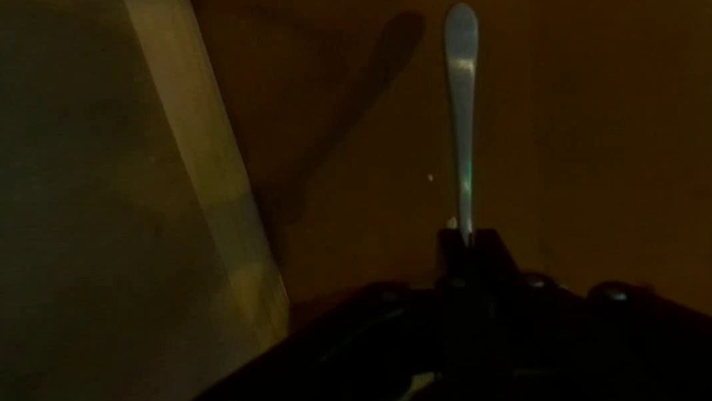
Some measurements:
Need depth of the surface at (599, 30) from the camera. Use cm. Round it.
~20 cm.
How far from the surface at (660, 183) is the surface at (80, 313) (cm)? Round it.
~25 cm.
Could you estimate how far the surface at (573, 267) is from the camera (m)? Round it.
~0.25 m.
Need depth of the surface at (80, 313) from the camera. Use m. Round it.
~0.18 m.
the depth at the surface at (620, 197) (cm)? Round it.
~23 cm.
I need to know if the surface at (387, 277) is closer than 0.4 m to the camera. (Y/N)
Y.
